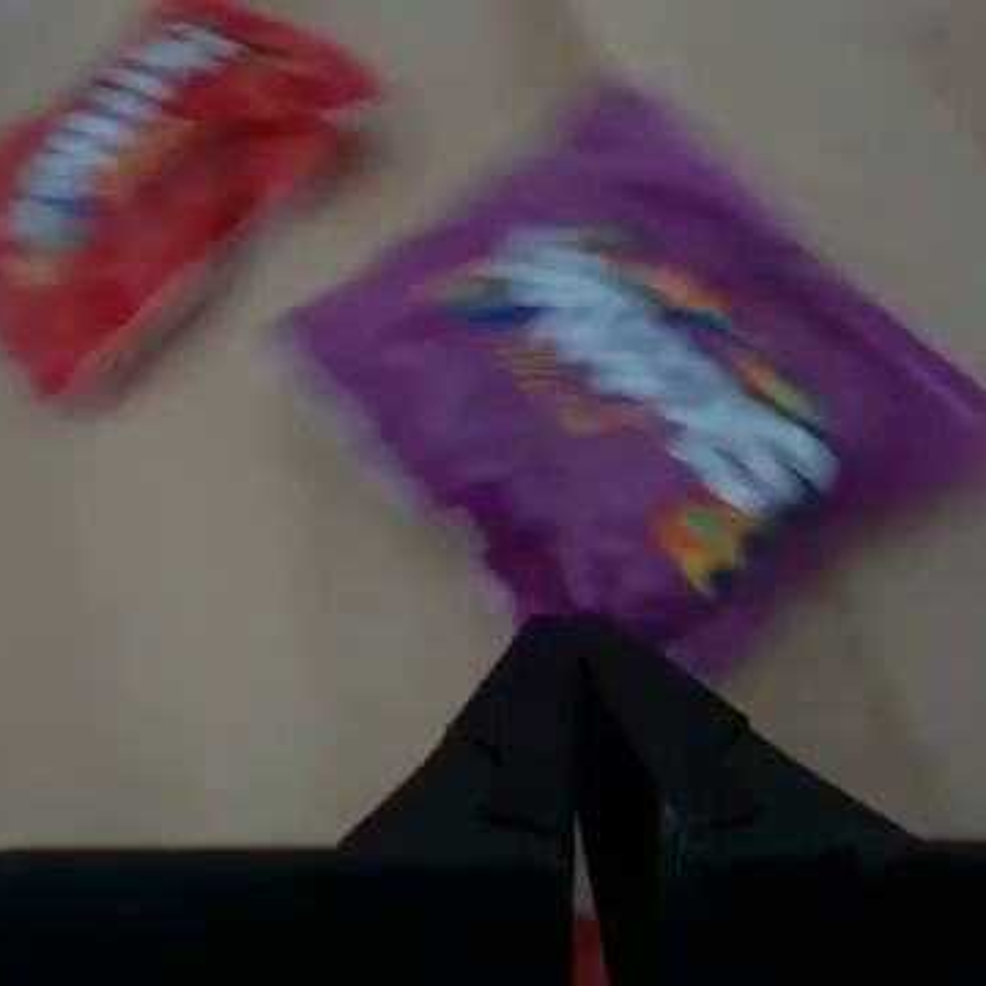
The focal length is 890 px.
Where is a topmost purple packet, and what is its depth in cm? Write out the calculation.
Position in the image: (636, 387)
Edge pixels: (474, 526), (806, 253)
Apparent size = sqrt((806 - 474)^2 + (526 - 253)^2) = 430 px
True size: about 6.2 cm
Distance = focal length * true size / apparent size = 890 * 6.2 / 430 = 12.8 cm
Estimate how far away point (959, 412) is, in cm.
11.7
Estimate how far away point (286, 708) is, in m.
0.13
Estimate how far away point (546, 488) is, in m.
0.12
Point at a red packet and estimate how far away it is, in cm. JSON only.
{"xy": [89, 220], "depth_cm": 15.7}
